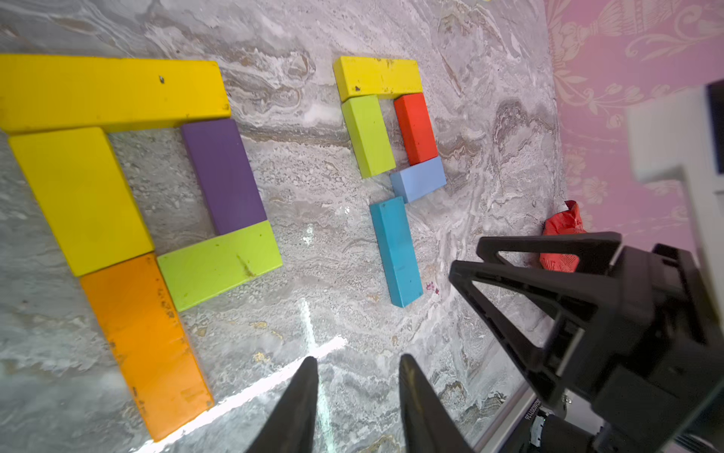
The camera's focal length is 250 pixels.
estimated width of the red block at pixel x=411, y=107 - 3cm
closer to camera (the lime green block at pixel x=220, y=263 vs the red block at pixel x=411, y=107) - the lime green block
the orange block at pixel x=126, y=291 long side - 9cm
